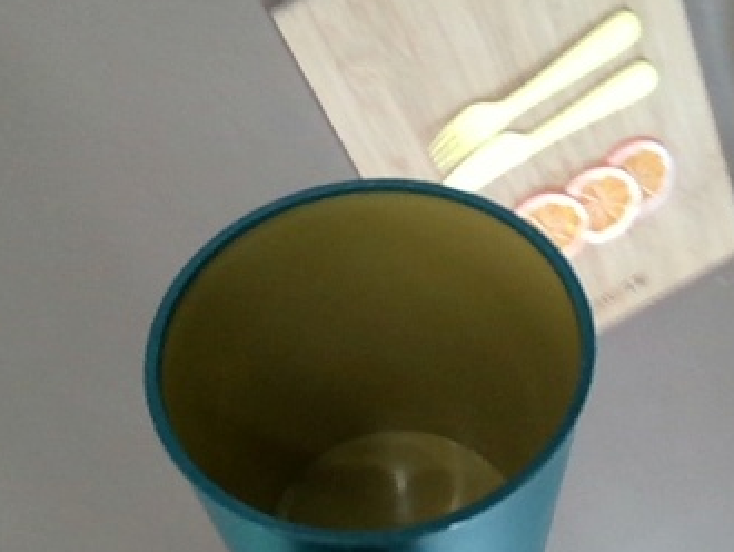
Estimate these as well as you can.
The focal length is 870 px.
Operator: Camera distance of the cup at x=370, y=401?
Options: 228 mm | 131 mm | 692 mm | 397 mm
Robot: 228 mm
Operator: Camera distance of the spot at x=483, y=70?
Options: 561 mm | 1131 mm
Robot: 561 mm
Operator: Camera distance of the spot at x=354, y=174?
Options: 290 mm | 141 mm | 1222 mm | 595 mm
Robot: 595 mm
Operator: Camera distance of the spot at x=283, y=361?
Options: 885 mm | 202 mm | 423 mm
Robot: 202 mm
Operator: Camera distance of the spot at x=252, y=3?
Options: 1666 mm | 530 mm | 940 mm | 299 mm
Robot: 530 mm
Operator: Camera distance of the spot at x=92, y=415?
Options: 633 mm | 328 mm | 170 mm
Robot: 633 mm
